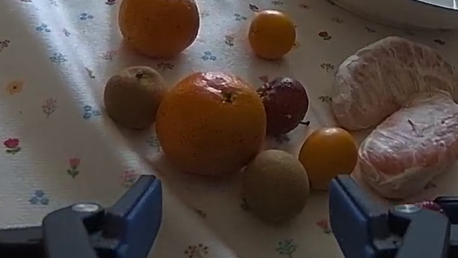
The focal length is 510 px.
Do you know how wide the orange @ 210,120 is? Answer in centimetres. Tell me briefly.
Somewhere near 4.2 cm.
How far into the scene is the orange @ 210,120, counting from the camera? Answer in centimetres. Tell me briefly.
Around 18.4 cm.
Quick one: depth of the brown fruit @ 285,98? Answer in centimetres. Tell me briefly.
I'd say 21.6 cm.
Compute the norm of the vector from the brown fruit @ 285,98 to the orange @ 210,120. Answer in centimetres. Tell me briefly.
~4.4 cm
